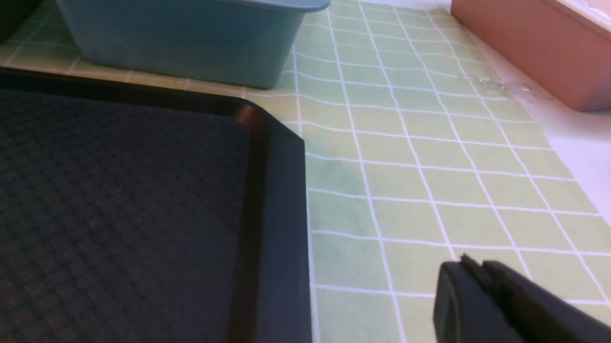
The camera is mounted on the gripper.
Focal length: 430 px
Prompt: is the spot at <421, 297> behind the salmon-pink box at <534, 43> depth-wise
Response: no

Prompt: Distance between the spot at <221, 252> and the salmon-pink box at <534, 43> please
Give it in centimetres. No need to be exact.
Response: 39 centimeters

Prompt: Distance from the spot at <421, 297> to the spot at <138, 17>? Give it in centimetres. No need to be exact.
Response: 28 centimeters

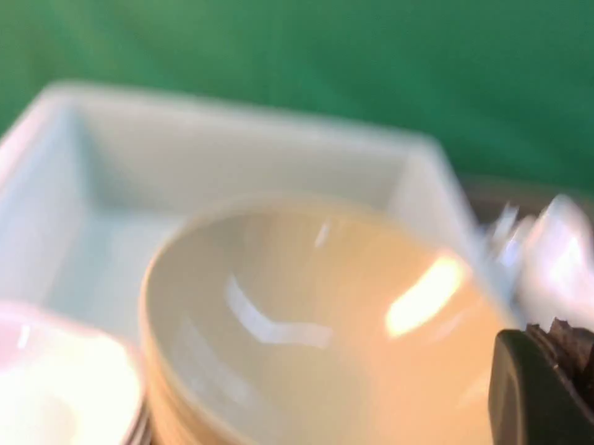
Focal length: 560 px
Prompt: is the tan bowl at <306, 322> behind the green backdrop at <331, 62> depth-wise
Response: no

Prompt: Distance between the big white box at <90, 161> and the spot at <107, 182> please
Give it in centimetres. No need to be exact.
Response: 3 centimeters

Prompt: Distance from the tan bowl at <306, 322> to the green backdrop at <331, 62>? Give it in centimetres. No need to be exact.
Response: 30 centimeters

